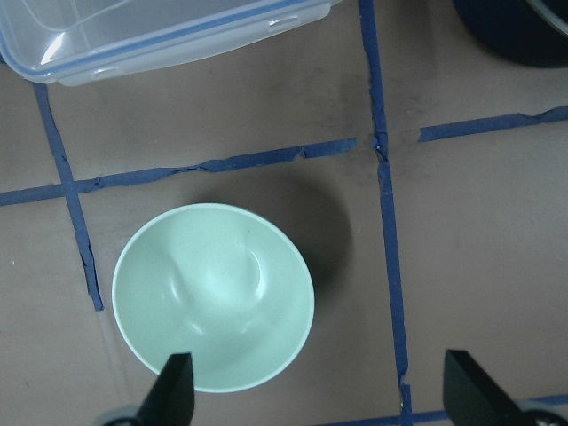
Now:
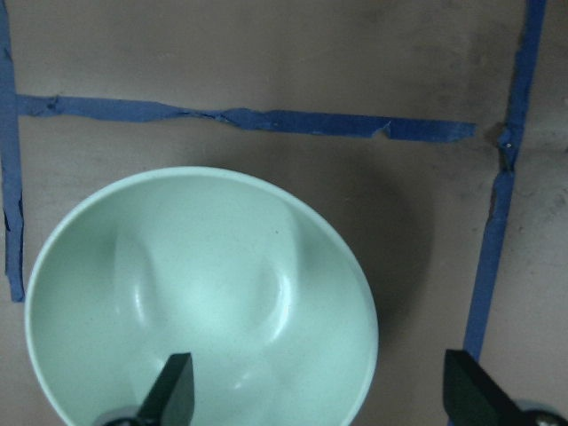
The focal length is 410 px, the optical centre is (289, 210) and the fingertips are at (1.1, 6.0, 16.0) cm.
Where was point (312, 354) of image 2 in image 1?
[286, 301]
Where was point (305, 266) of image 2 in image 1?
[271, 249]
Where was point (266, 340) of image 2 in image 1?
[258, 299]
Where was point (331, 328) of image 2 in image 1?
[292, 283]
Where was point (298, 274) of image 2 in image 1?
[268, 255]
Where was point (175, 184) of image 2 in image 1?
[180, 216]
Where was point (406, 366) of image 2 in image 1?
[356, 298]
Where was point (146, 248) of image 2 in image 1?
[173, 258]
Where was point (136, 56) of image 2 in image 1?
[141, 143]
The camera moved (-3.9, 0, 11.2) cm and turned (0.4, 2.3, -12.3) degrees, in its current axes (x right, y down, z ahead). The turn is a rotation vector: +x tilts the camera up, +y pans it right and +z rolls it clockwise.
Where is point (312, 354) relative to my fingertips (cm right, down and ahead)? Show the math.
Same point in image 1: (286, 301)
Lens distortion: small
With the camera's turn undone = (286, 301) rotated by (-0.4, -2.3, 12.3) degrees = (250, 300)
Parallax in x = 250 - 312 = -62 px
Pixels from centre = 250 - 289 = -39 px
Depth = (focal length * move right - pixels from centre * move ahead) / parallax = (410 * (-3.9) - (-39) * 11.2) / (-62) = (-1599 - (-436.8)) / (-62) = -1162.2 / (-62) = 18.7 cm
Right of the camera = (x - centre x) * depth / focal length = (312 - 289) * 18.7 / 410 = 1.0 cm
Down from the camera = (y - centre y) * depth / focal length = (354 - 210) * 18.7 / 410 = 6.6 cm
From the fingertips = (right, down, depth) - fingertips = (1.0, 6.6, 18.7) - (1.1, 6.0, 16.0) = (-0.1, 0.6, 2.7) cm
Between the fingers? no
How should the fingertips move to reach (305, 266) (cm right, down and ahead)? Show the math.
Same point in image 1: (271, 249)
Lens distortion: small
With the camera's turn undone = (271, 249) rotated by (-0.4, -2.3, 12.3) degrees = (246, 245)
Parallax in x = 246 - 305 = -59 px
Pixels from centre = 246 - 289 = -43 px
Depth = (focal length * move right - pixels from centre * move ahead) / parallax = (410 * (-3.9) - (-43) * 11.2) / (-59) = (-1599 - (-481.6)) / (-59) = -1117.4 / (-59) = 18.9 cm
Right of the camera = (x - centre x) * depth / focal length = (305 - 289) * 18.9 / 410 = 0.7 cm
Down from the camera = (y - centre y) * depth / focal length = (266 - 210) * 18.9 / 410 = 2.6 cm
From the fingertips = (right, down, depth) - fingertips = (0.7, 2.6, 18.9) - (1.1, 6.0, 16.0) = (-0.4, -3.4, 2.9) cm
Between the fingers? no
